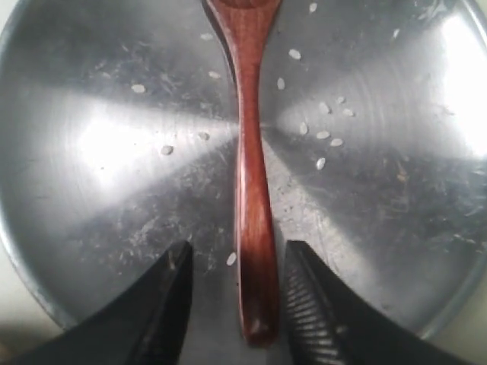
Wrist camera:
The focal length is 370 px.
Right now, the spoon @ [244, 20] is 9 centimetres from the gripper tips.
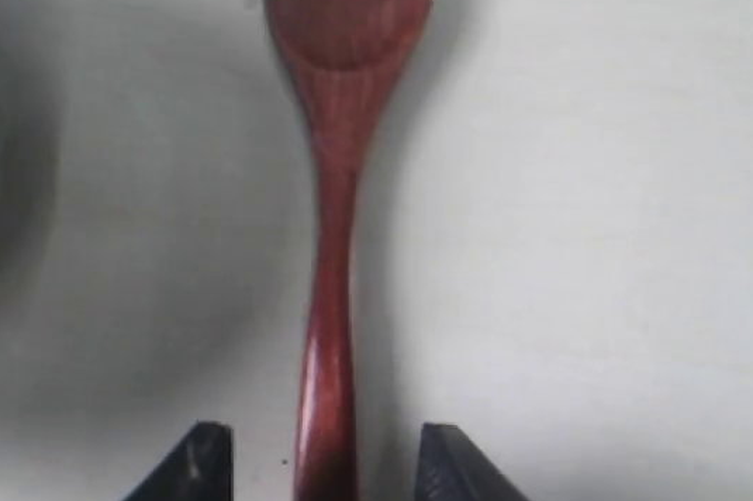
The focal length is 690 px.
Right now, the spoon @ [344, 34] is 10 centimetres from the gripper tips.
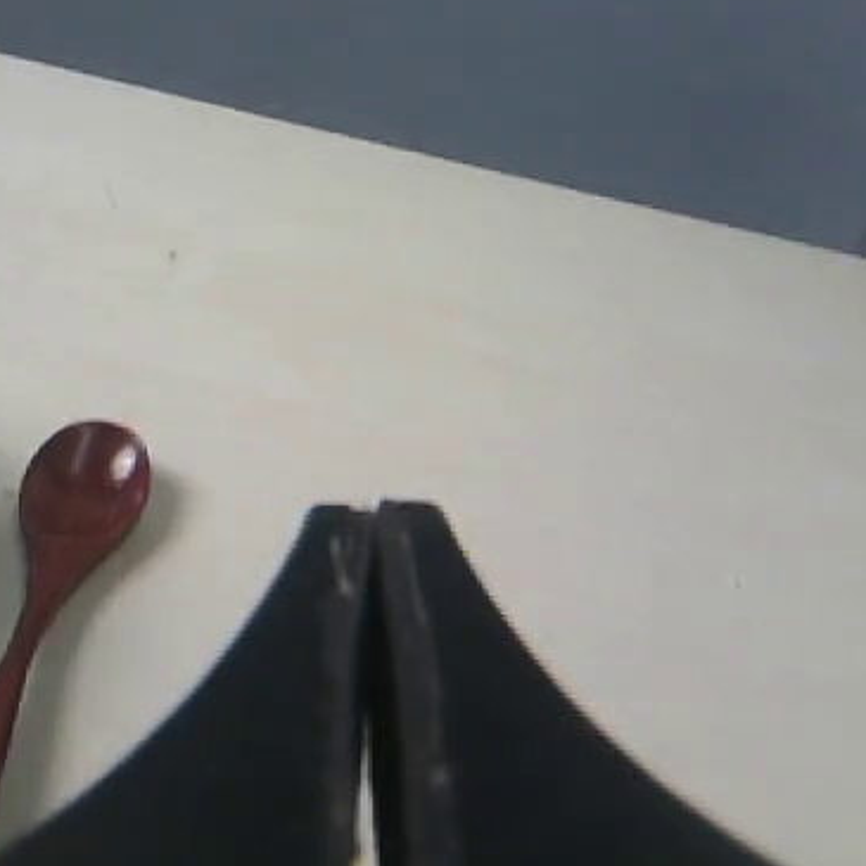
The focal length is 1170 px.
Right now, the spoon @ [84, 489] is 27 centimetres from the gripper tips.
